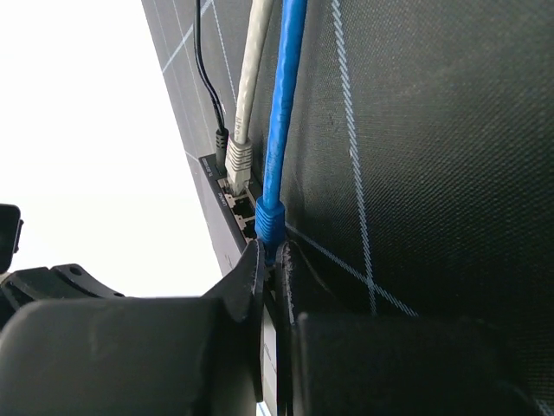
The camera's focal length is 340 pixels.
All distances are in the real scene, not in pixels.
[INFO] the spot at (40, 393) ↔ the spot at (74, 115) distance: 53 centimeters.
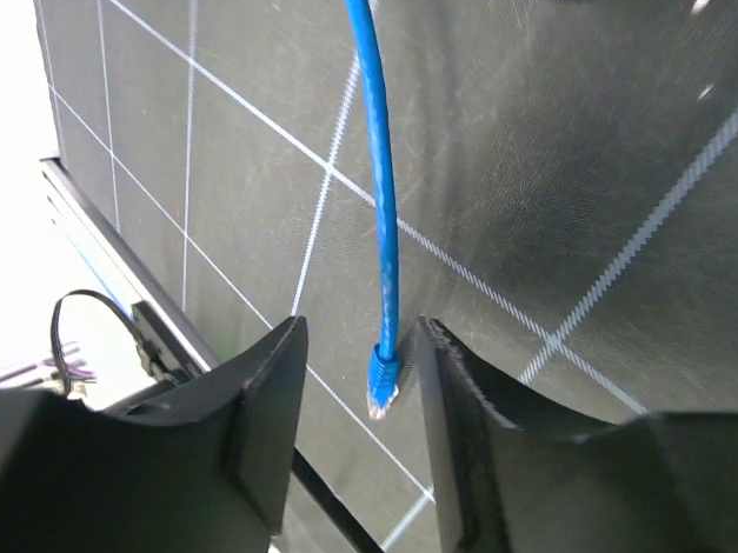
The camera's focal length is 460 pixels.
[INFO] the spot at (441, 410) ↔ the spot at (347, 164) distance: 10 centimeters.
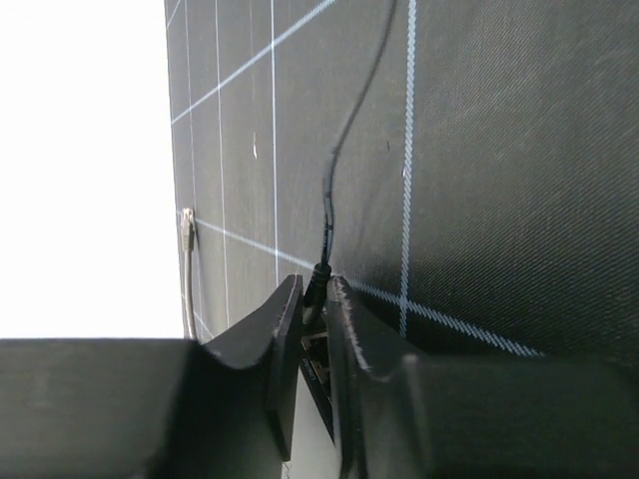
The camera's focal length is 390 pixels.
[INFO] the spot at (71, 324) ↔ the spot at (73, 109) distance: 27 centimeters.
